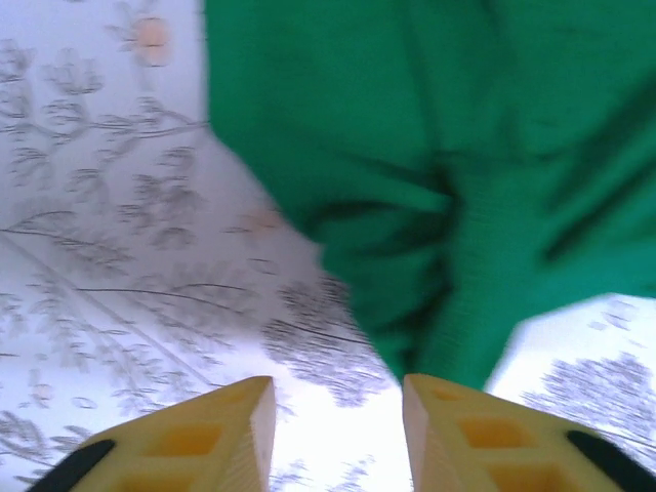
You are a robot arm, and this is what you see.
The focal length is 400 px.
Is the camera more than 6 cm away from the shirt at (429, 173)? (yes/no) Yes
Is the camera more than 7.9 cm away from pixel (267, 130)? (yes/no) Yes
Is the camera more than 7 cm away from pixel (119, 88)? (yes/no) Yes
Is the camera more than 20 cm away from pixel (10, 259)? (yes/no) No
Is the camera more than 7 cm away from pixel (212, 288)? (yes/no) Yes
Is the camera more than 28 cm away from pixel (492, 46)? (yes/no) No
